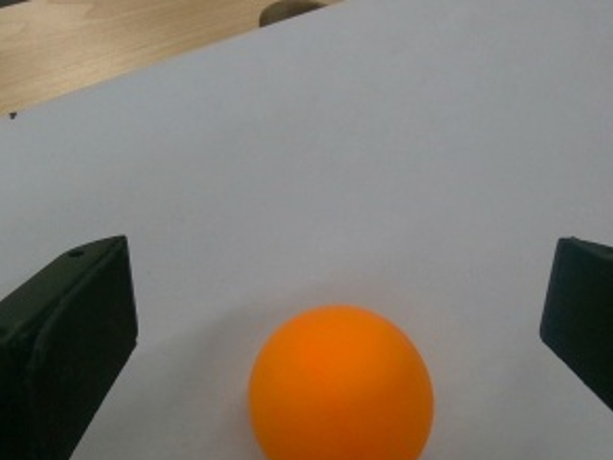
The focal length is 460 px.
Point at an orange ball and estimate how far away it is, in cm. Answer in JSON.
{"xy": [342, 400], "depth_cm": 8.7}
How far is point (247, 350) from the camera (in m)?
0.125
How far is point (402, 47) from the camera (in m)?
0.204
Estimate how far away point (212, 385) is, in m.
0.119
